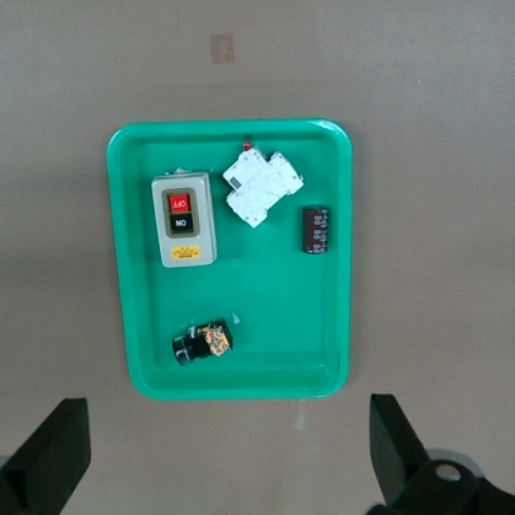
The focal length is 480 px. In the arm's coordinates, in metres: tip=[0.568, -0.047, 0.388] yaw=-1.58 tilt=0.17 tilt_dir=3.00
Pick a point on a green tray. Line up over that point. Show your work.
Green tray: at (289, 294)
Where the gripper would land: (259, 197)
Offset right in the image: about 0.032 m
Offset up in the image: about -0.125 m
Image right, in the arm's axes = (cos(yaw), sin(yaw)) = (cos(-1.58), sin(-1.58)) = (-0.009, -1.000)
Image up, in the arm's axes = (-sin(yaw), cos(yaw)) = (1.000, -0.009)
Move = offset right * image right + offset up * image up = 0.032 * (-0.009, -1.000) + (-0.125) * (1.000, -0.009) = (-0.125, -0.031) m
New position = tip + move = (0.568, -0.047) + (-0.125, -0.031) = (0.443, -0.078) m
Distance to move = sqrt((-0.125)^2 + (-0.031)^2) = 0.129 m
Lined up before moving (within 0.02 m)? 0.129 >= 0.02, so no
